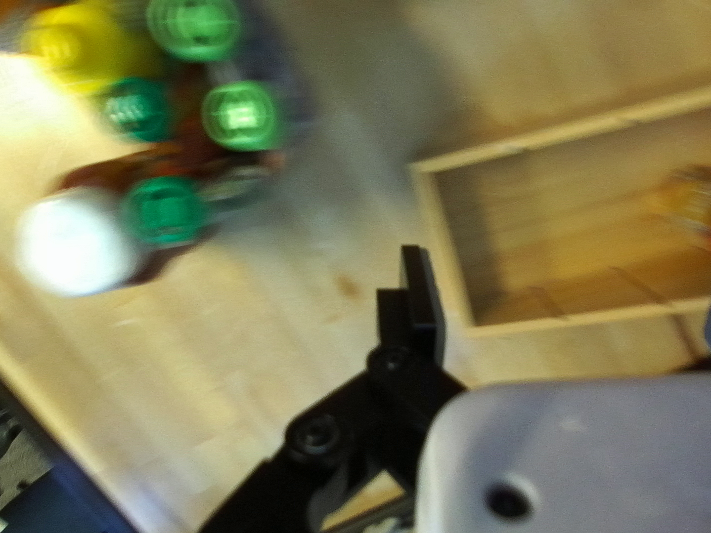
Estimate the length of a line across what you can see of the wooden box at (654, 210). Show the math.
True size ≈ 13.1 cm
Endpoints: (628, 107), (681, 312)
Size in the image = sqrt((681 - 628)^2 + (312 - 107)^2) = 212 px
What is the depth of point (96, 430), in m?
0.462
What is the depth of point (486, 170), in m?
0.377
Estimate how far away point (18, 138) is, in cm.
38.7
